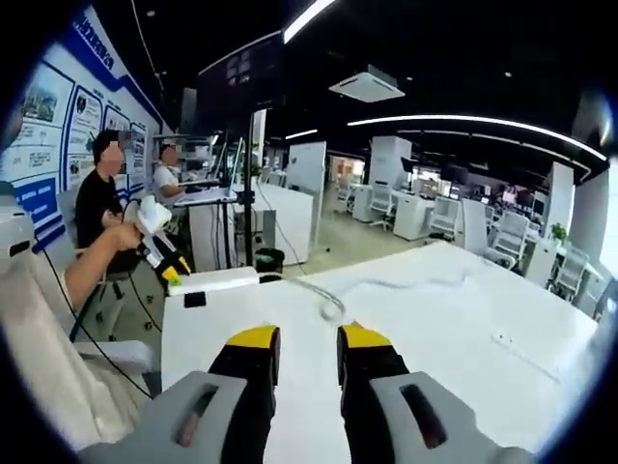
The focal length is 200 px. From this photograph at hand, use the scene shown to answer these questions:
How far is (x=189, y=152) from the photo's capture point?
3685 millimetres

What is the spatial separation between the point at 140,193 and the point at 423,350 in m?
4.297

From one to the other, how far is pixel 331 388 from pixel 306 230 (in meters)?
1.957

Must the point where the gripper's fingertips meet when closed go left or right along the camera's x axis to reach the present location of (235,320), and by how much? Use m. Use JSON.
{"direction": "left", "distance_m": 0.148}

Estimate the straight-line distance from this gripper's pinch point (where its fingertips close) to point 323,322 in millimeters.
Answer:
261

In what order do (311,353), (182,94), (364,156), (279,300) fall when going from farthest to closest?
(364,156)
(182,94)
(279,300)
(311,353)

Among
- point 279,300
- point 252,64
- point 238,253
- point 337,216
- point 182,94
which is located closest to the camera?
point 279,300

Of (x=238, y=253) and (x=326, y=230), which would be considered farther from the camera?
(x=326, y=230)

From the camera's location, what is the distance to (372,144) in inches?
198.82

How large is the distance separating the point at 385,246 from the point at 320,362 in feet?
9.758

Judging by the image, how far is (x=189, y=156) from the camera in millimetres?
3691

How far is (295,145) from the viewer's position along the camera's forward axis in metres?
2.755

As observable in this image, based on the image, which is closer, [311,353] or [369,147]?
[311,353]

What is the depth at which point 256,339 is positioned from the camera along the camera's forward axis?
8.9cm

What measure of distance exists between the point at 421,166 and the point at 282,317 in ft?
19.434

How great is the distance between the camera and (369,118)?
4.011 metres

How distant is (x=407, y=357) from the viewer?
0.272 metres

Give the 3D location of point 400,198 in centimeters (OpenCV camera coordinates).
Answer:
(165.0, -65.8, 335.1)

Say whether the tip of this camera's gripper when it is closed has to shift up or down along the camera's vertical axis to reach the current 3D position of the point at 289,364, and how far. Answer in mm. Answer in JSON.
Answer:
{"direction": "down", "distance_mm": 139}

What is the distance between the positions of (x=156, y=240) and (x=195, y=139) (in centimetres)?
452.3

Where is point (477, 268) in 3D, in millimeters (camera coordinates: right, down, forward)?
(706, 137, 623)

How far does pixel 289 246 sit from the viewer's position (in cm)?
211.3

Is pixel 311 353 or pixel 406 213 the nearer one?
pixel 311 353

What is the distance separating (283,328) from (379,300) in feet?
0.772

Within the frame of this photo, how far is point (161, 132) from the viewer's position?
13.148ft

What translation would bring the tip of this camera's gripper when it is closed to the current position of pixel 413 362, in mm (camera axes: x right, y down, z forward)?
(166, 158, 130)

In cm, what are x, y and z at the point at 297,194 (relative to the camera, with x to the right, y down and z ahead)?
(-10.6, -41.6, 205.9)
